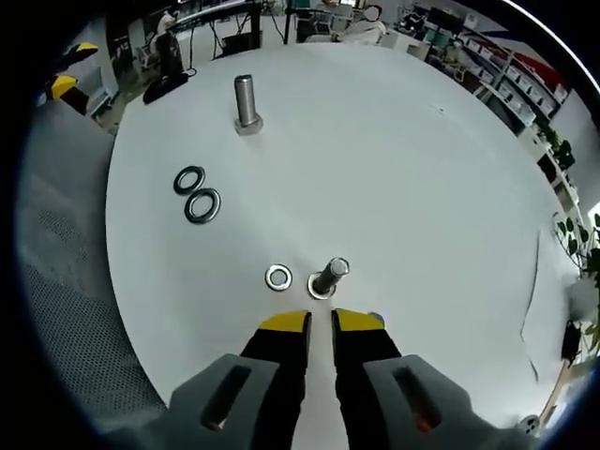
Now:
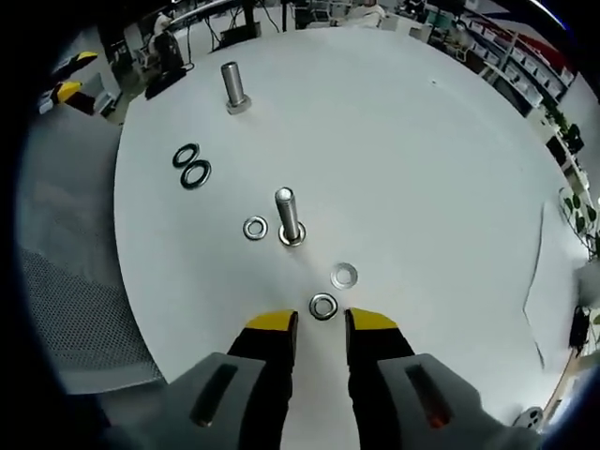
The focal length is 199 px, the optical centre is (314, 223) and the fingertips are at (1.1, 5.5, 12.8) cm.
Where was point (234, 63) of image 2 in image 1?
[250, 77]
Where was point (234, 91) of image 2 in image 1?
[246, 109]
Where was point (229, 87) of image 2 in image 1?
[240, 104]
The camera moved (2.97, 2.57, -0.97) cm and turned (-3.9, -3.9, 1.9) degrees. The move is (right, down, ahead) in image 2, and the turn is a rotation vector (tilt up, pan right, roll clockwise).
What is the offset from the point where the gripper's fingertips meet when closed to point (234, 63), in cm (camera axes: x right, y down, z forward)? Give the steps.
In image 1: (250, 77)
Lens distortion: too large to triangulate
Estimated depth ≈ 15.0 cm
Right of the camera ≈ -8.6 cm
Down from the camera ≈ -17.4 cm
From the fingertips = (right, down, depth) - fingertips = (-8.6, -17.4, 15.0) - (1.1, 5.5, 12.8) = (-9.7, -22.9, 2.2) cm
If I closed now, would that point be between the fingertips? no
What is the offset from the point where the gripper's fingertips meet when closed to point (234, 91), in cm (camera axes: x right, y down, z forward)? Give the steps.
In image 1: (246, 109)
Lens distortion: too large to triangulate
Estimated depth ≈ 18.1 cm
Right of the camera ≈ -9.3 cm
Down from the camera ≈ -15.5 cm
From the fingertips = (right, down, depth) - fingertips = (-9.3, -15.5, 18.1) - (1.1, 5.5, 12.8) = (-10.4, -21.0, 5.3) cm
If I closed now, would that point be between the fingertips? no
